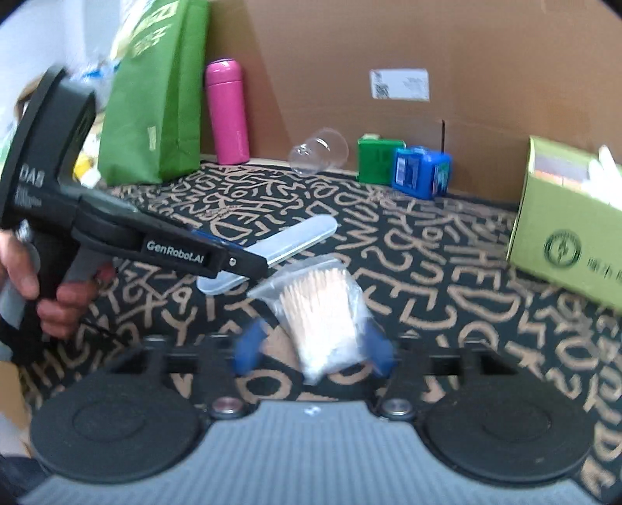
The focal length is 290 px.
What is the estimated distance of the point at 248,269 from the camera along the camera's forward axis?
0.591ft

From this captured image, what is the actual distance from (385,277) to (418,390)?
15.8cm

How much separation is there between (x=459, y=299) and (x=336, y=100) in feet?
1.080

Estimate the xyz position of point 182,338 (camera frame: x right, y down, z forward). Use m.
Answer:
(-0.088, 0.059, 0.177)

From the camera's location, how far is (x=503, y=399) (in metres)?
0.049

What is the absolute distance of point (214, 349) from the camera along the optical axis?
3.25 inches

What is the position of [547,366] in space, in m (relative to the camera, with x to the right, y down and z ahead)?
(0.150, 0.073, 0.126)

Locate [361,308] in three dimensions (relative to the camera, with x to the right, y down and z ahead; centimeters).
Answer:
(2.8, 3.1, 15.4)

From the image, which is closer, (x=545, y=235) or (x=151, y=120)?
(x=545, y=235)

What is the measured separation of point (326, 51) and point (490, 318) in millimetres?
391

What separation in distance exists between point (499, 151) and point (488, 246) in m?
0.148

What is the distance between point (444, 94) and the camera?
0.966 ft

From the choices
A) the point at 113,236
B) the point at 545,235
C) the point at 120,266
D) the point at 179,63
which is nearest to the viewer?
the point at 113,236

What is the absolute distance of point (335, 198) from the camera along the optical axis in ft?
1.117

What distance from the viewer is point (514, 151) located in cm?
27.7

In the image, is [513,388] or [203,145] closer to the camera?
[513,388]

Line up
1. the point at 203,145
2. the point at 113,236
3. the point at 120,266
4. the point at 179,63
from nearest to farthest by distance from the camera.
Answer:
1. the point at 113,236
2. the point at 120,266
3. the point at 179,63
4. the point at 203,145

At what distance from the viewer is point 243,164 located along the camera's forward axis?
0.513m

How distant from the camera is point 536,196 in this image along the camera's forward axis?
0.549 ft

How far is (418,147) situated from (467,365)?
342mm

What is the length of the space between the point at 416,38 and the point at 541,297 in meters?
0.320

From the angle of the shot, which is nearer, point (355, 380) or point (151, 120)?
point (355, 380)

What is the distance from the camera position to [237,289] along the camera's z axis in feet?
0.717
